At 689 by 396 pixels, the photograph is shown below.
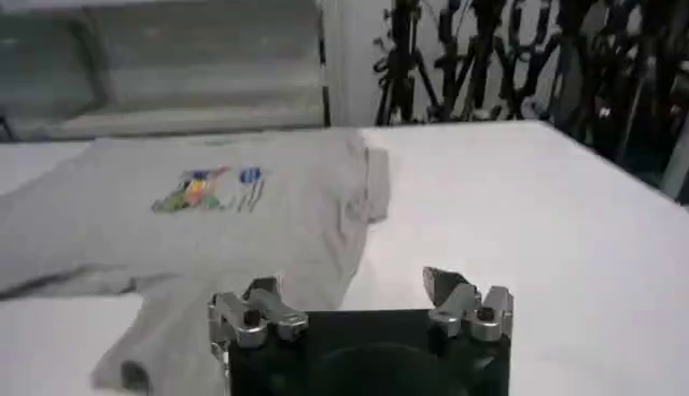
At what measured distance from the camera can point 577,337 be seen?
26.4 centimetres

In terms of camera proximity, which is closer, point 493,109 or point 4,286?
point 4,286

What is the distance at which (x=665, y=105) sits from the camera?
1095 mm

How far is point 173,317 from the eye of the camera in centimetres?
30.1

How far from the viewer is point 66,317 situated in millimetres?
310

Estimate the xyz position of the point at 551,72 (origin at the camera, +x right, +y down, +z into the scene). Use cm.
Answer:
(72.0, -46.9, 125.4)

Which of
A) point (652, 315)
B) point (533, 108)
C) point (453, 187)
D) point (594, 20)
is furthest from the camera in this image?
point (533, 108)

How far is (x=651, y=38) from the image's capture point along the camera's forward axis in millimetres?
1047

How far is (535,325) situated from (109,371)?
325 mm

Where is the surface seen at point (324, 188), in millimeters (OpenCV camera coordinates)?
(-33, -22, 492)

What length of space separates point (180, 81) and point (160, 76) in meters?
0.08

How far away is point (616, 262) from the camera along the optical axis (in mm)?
333

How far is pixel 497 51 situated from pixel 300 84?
72.1cm

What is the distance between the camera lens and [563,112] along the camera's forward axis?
3.815 feet

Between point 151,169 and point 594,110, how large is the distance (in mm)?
1250

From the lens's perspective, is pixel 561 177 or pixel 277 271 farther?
pixel 561 177

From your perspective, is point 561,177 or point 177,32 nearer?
point 561,177

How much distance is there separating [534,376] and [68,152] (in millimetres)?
863

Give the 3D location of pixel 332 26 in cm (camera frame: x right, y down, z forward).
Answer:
(-6.0, -63.9, 127.2)

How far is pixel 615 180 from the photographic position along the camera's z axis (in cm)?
47.5

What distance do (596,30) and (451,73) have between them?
44.0cm

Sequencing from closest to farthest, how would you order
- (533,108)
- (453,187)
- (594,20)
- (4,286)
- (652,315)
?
(652,315)
(4,286)
(453,187)
(594,20)
(533,108)

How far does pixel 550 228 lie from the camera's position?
0.39 meters
